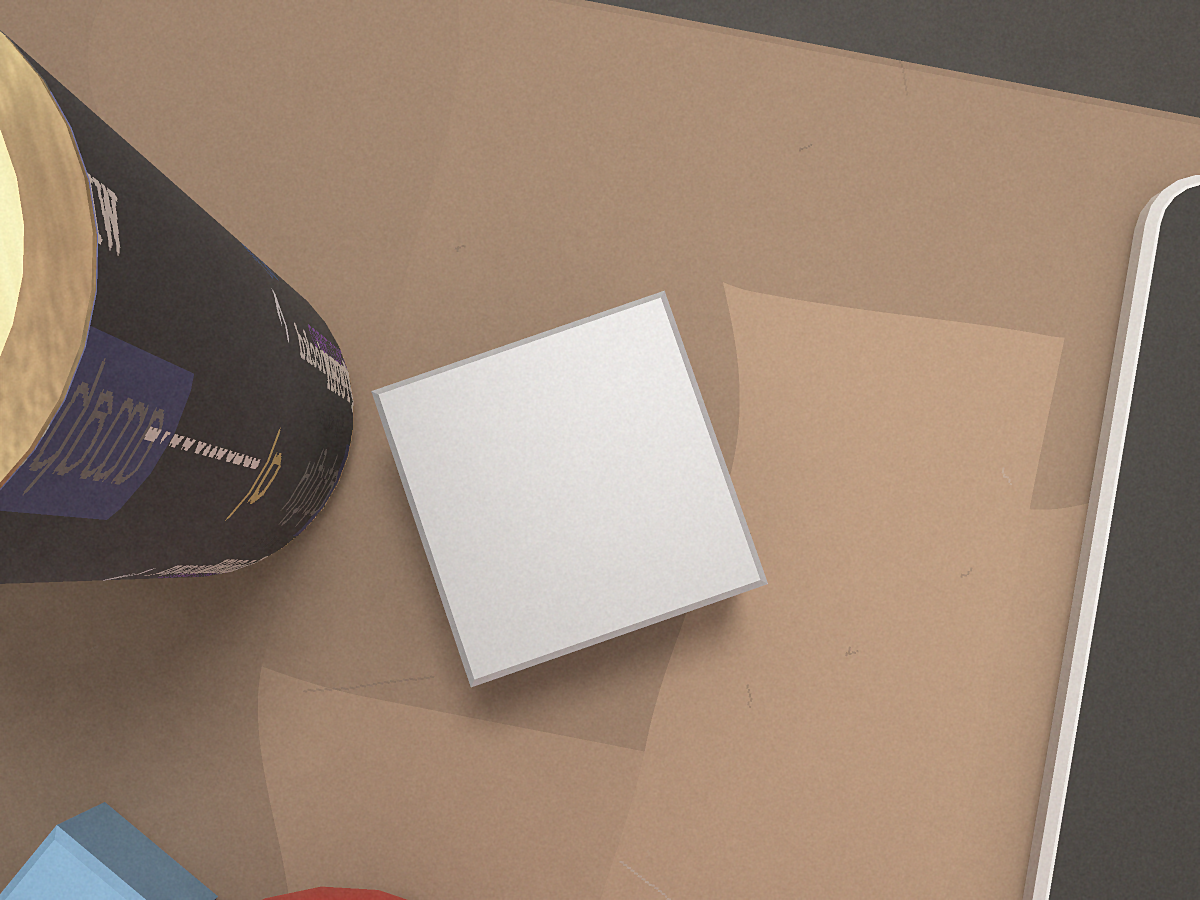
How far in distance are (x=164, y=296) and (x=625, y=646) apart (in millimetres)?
125

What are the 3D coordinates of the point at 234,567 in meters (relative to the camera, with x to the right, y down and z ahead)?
(-0.058, 0.019, 0.237)

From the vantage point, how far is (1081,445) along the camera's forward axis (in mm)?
249

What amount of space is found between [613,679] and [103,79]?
0.439 ft

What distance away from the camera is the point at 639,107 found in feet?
0.832

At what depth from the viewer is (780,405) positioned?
0.250 m

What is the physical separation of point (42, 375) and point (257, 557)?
122mm

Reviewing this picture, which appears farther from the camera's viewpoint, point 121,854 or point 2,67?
point 121,854

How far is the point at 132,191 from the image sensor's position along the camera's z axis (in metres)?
0.136

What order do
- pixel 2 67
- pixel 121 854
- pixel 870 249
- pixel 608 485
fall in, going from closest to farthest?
pixel 2 67
pixel 608 485
pixel 121 854
pixel 870 249

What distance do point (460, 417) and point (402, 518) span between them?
0.047m

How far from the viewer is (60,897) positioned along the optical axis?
0.722 feet

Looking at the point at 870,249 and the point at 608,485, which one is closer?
the point at 608,485

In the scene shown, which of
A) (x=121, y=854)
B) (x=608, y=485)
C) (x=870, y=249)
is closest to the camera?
(x=608, y=485)

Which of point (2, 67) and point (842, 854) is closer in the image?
point (2, 67)

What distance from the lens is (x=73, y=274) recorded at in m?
0.119

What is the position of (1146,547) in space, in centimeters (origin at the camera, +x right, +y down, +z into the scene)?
(8.8, 1.6, 24.0)

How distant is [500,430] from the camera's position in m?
0.206

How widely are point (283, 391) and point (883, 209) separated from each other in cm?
11.3

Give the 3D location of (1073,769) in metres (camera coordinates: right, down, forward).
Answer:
(0.075, 0.051, 0.237)

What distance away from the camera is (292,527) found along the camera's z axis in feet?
0.766

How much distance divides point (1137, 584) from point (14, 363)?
183 millimetres

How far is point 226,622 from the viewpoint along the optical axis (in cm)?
24.7
